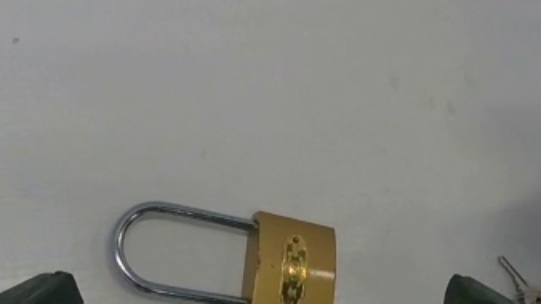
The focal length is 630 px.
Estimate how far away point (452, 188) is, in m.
0.40
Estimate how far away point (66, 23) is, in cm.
30.8
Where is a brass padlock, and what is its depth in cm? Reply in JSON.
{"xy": [292, 253], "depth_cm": 31.5}
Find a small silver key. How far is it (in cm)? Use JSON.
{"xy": [530, 293], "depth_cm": 40.2}
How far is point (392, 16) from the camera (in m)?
0.41
